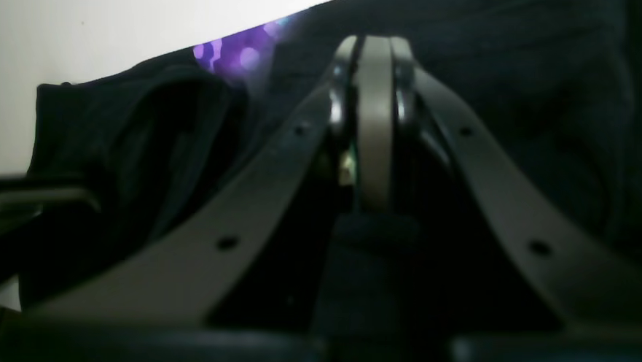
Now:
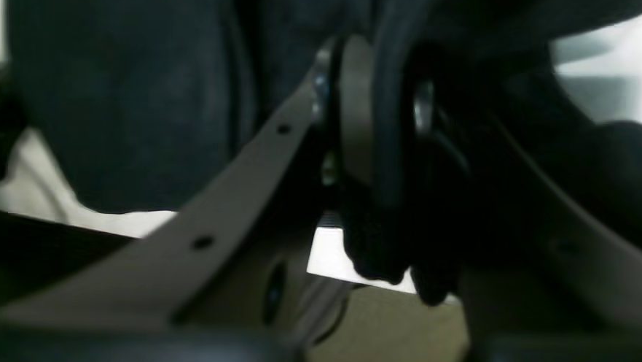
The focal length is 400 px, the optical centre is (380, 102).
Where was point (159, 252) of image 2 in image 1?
on the gripper
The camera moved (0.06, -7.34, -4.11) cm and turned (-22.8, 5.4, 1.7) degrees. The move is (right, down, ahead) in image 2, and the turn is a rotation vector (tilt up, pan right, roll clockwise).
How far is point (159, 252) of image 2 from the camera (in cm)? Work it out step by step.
In image 1: it moves with the camera, so can't triangulate
Depth ≈ 5.5 cm
